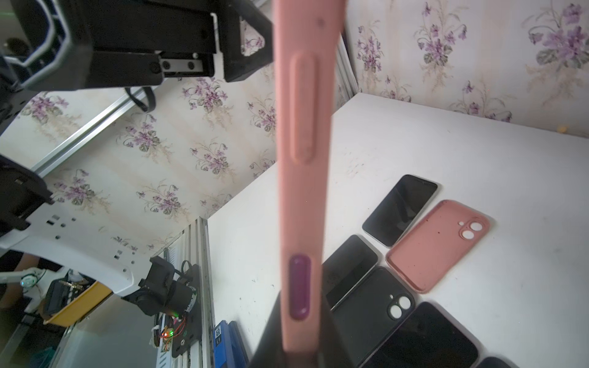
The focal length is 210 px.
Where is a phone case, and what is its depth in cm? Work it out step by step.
Pixel: (442, 238)
Opposite edges: (402, 278), (471, 209)
Size in the image = sqrt((471 - 402)**2 + (278 - 209)**2) = 98 px
Actual size ~ 15.5 cm
Depth = focal length * actual size / size in the image = 210 * 15.5 / 98 = 33.2 cm
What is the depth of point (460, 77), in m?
0.466
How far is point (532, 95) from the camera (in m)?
0.376
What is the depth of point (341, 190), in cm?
50.4
